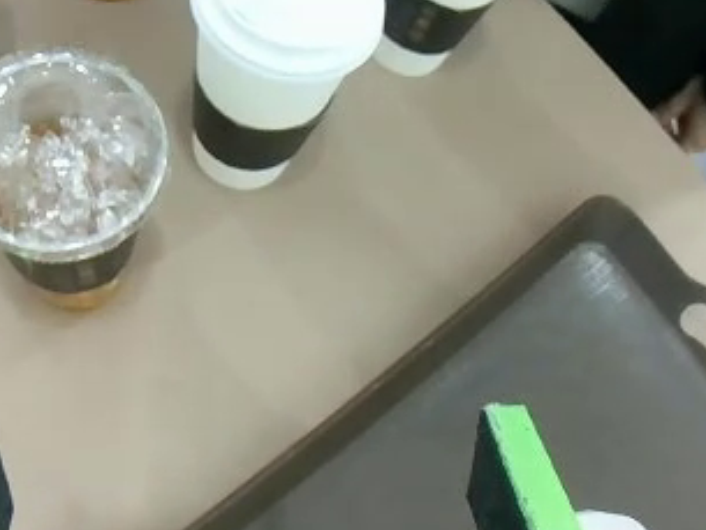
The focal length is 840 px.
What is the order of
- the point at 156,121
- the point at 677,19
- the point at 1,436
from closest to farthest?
1. the point at 156,121
2. the point at 1,436
3. the point at 677,19

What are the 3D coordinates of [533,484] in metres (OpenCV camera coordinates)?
(0.025, 0.030, 0.111)

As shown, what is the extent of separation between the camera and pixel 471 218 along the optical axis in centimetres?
53.4

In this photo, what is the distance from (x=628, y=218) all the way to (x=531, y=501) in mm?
459

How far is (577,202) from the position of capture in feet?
1.839

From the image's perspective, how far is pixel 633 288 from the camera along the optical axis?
0.544 metres

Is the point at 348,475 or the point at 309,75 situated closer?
the point at 309,75

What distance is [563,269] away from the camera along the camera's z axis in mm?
535

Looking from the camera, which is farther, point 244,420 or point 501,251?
point 501,251

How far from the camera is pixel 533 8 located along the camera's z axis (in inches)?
23.92

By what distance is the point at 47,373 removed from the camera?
0.437 m

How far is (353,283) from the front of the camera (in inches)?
19.68

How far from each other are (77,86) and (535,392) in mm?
324

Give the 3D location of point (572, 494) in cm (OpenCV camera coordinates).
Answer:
(13.3, 14.1, 48.9)

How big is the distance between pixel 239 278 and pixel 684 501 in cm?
31.8

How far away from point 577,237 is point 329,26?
0.255 metres

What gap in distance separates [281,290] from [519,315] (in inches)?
5.88

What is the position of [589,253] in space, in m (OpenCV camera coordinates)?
(0.157, -0.006, 0.543)

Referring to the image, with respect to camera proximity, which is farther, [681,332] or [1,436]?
[681,332]

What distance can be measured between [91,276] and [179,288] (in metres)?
0.096

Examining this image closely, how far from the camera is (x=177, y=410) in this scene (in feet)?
1.475

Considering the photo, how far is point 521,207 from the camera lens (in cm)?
54.6

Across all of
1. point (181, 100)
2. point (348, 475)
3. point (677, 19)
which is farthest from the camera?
point (677, 19)
